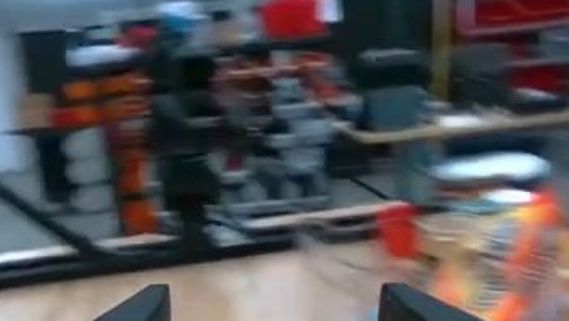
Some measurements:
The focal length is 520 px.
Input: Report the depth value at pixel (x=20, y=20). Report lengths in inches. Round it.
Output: around 156 inches
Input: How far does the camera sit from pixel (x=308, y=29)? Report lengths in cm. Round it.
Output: around 239 centimeters
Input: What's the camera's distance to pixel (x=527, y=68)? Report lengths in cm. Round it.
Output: around 385 centimeters
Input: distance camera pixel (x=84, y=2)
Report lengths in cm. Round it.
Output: around 393 centimeters
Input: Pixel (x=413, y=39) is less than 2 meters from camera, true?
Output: no
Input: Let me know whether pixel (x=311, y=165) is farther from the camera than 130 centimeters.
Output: yes
